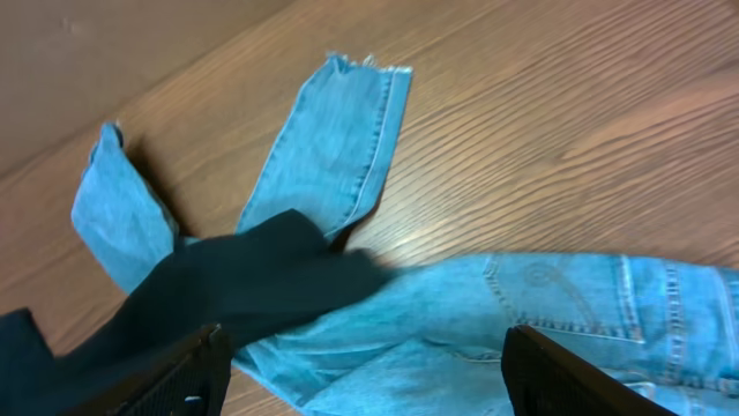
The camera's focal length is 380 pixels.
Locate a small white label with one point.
no small white label in this image
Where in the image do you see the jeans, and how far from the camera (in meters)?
(520, 312), 0.397 metres
